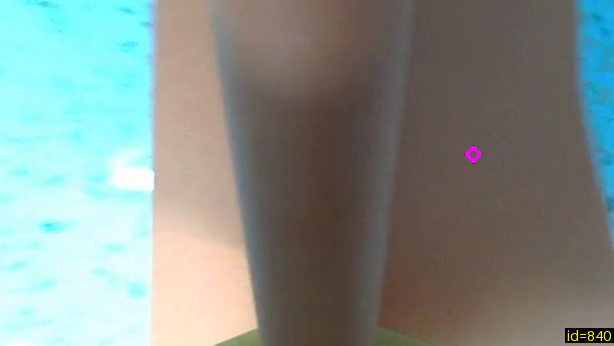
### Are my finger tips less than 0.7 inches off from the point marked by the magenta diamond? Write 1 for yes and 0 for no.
0

